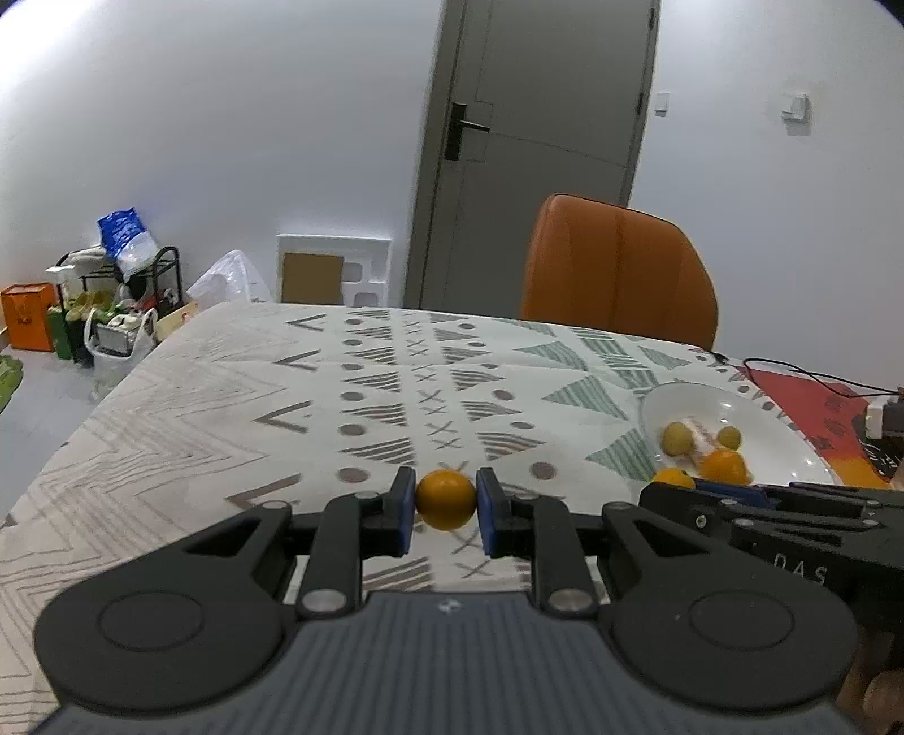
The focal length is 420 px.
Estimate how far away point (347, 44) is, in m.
1.149
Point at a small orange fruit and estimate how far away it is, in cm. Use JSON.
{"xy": [446, 501], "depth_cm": 13.1}
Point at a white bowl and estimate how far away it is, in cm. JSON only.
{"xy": [791, 446], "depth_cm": 29.2}
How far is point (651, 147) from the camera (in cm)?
136.3
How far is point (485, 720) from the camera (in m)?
0.037
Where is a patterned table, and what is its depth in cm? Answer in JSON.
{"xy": [237, 396], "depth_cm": 29.8}
